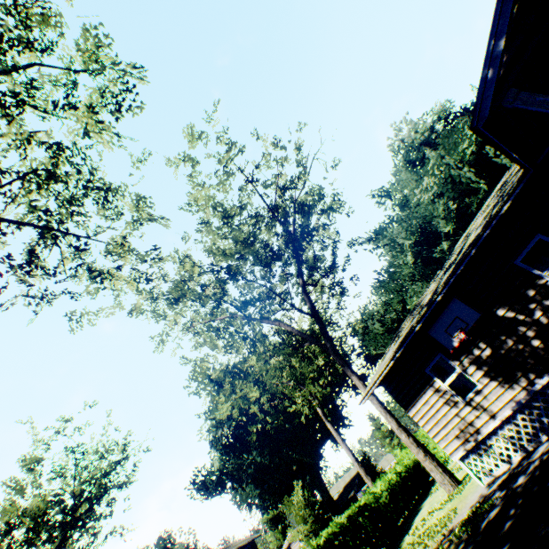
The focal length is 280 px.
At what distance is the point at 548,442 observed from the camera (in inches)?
316

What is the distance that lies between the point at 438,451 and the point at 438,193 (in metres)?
24.6

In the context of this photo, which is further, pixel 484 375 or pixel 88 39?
pixel 88 39

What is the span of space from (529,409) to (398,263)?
24403mm

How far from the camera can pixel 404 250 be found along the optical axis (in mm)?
31301

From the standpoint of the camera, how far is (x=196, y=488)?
40503mm

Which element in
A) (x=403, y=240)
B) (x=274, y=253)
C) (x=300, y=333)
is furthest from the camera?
(x=403, y=240)

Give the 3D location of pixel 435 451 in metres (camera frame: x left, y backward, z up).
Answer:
(-13.36, -23.35, -14.69)

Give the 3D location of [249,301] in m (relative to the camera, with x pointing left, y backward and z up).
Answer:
(1.86, -20.81, -1.98)

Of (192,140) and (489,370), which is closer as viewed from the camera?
(489,370)

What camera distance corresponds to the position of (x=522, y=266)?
8.67 m

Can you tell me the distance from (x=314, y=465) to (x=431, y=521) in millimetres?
35045

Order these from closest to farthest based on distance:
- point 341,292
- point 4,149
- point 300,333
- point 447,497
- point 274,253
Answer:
point 4,149 < point 447,497 < point 300,333 < point 274,253 < point 341,292

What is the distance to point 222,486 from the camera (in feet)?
133

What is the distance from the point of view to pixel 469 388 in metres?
14.3

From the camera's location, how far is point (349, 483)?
6040cm

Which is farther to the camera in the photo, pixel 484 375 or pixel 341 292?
pixel 341 292

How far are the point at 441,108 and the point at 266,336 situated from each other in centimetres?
3549

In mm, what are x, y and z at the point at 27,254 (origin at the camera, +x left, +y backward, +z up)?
(10450, -12118, 848)

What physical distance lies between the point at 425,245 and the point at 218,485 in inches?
1736

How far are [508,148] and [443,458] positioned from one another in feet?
84.9

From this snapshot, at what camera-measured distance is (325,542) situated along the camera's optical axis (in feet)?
39.5

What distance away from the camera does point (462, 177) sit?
92.4ft
